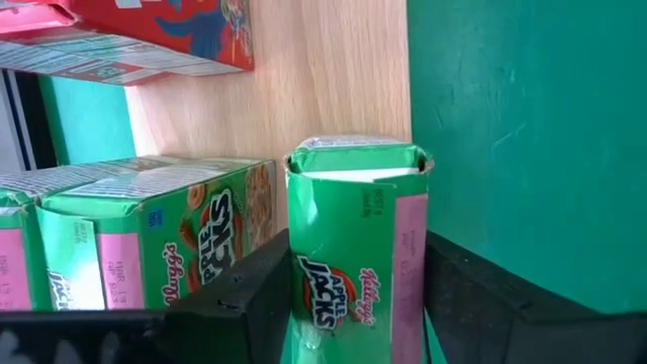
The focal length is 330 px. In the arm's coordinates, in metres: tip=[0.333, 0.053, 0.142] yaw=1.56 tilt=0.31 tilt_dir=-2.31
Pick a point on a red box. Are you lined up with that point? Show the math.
Red box: pixel (117, 41)
Where the gripper would land: (356, 242)
Offset right in the picture ≈ -0.086 m
Offset up in the picture ≈ 0.069 m
Picture right, in the arm's axes = (cos(yaw), sin(yaw)) = (cos(1.56), sin(1.56)) = (0.011, 1.000)
Picture up, in the arm's axes = (-sin(yaw), cos(yaw)) = (-1.000, 0.011)
Move = offset right × picture right + offset up × picture up = -0.086 × (0.011, 1.000) + 0.069 × (-1.000, 0.011) = (-0.070, -0.085) m
New position = tip + move = (0.333, 0.053) + (-0.070, -0.085) = (0.263, -0.032) m
Distance to move = √((-0.070)² + (-0.085)²) = 0.110 m
Lined up (within 0.02 m)? 0.110 ≥ 0.02, so no
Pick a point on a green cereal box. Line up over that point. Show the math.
Green cereal box: pixel (356, 177)
Where the gripper would land: (356, 242)
Offset right in the picture ≈ 0.005 m
Offset up in the picture ≈ 0.025 m
Picture right, in the arm's axes = (cos(yaw), sin(yaw)) = (cos(1.56), sin(1.56)) = (0.011, 1.000)
Picture up, in the arm's axes = (-sin(yaw), cos(yaw)) = (-1.000, 0.011)
Move = offset right × picture right + offset up × picture up = 0.005 × (0.011, 1.000) + 0.025 × (-1.000, 0.011) = (-0.025, 0.005) m
New position = tip + move = (0.333, 0.053) + (-0.025, 0.005) = (0.308, 0.058) m
Distance to move = √((-0.025)² + 0.005²) = 0.025 m
Lined up to begin with (within 0.02 m)? 0.025 ≥ 0.02, so no
